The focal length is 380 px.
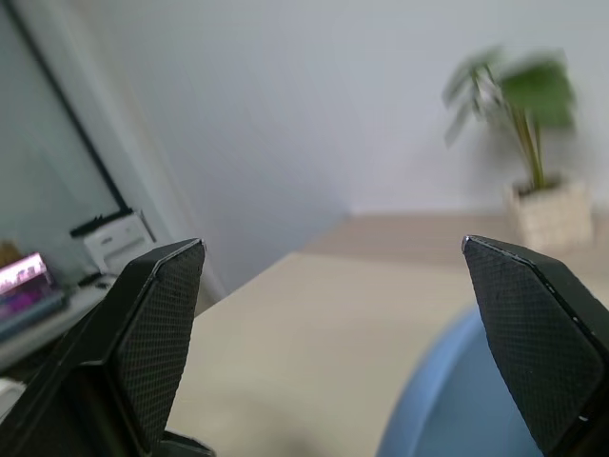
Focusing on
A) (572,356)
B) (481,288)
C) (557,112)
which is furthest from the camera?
(557,112)

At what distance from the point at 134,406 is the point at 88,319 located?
0.016 meters

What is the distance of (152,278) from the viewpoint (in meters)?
0.070

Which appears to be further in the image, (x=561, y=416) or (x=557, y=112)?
(x=557, y=112)

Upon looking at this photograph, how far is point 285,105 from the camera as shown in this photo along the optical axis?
877 mm

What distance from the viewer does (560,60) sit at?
0.501 metres

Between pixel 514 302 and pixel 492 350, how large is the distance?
0.059 ft

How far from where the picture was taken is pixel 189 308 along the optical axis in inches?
3.42

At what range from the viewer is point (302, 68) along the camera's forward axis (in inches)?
31.67

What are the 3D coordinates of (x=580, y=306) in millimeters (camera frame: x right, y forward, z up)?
(49, 64, -14)

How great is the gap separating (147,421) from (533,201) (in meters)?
0.546

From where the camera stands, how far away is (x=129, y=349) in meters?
0.060

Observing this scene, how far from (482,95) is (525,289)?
1.750 feet

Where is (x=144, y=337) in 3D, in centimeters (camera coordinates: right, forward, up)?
(-2.7, 6.5, -1.9)

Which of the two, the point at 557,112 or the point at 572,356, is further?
the point at 557,112

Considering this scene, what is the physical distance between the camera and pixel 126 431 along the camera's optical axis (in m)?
0.061

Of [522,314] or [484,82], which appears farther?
[484,82]

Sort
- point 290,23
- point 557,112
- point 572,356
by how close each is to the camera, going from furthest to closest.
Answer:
point 290,23 → point 557,112 → point 572,356

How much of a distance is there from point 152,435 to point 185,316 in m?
0.024

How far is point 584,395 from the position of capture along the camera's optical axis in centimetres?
6.0

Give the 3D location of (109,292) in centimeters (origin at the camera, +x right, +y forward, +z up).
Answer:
(-3.4, 6.8, -1.2)

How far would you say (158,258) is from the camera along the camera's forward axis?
0.252ft
